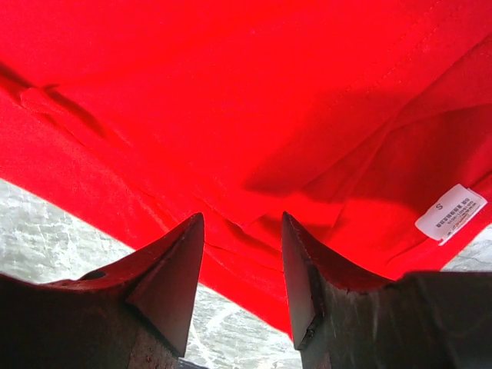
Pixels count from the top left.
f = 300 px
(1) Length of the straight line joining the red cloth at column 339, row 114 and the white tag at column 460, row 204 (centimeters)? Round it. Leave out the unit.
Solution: 6
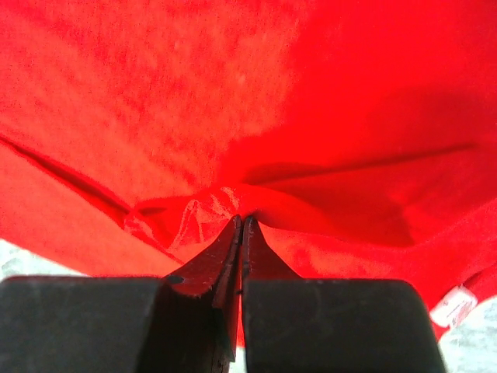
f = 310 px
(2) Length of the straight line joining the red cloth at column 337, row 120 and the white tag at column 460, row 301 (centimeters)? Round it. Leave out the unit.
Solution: 14
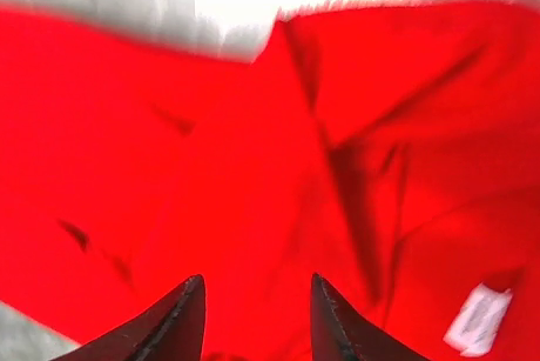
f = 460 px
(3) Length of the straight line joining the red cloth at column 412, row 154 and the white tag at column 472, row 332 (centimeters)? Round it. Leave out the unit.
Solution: 7
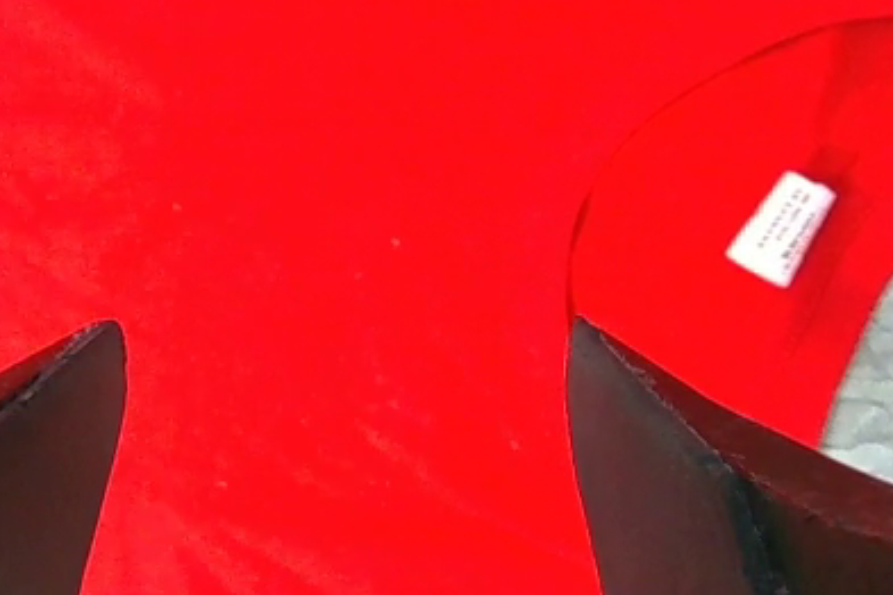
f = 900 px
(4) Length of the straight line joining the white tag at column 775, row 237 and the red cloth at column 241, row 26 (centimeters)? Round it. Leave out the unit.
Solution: 18
